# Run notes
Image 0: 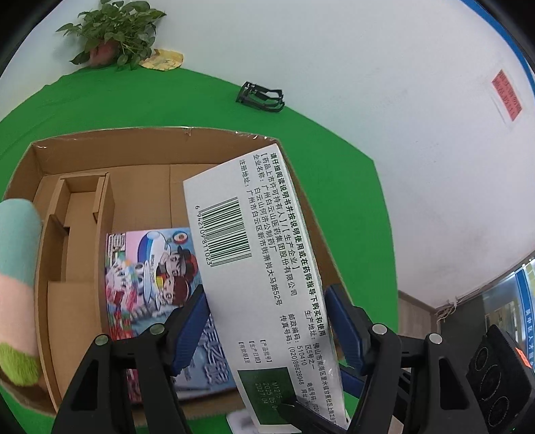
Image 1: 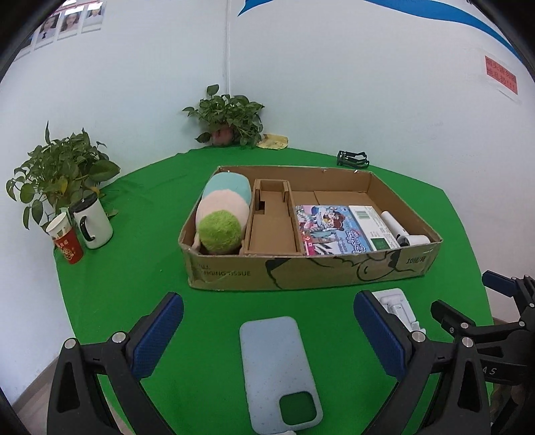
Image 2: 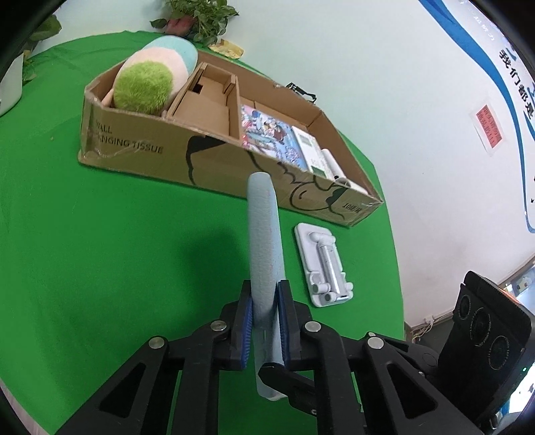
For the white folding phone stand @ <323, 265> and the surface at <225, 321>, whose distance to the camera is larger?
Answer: the white folding phone stand @ <323, 265>
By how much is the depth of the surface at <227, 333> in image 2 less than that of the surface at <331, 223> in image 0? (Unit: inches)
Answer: 12.6 inches
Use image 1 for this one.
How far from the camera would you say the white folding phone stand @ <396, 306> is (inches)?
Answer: approx. 9.3 inches
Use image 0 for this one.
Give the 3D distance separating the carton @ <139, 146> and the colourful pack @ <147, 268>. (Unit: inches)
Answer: approx. 7.6 inches
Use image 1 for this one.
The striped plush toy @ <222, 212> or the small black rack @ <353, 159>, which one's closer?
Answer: the striped plush toy
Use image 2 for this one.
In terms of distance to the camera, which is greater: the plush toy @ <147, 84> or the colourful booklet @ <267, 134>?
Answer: the colourful booklet
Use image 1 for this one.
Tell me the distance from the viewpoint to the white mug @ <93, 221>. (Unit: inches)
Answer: approx. 13.4 inches
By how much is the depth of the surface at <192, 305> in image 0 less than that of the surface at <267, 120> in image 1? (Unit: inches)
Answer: 39.5 inches
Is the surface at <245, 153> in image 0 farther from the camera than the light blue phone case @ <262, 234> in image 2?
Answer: yes
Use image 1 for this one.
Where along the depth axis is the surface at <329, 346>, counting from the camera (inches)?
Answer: approx. 8.7 inches
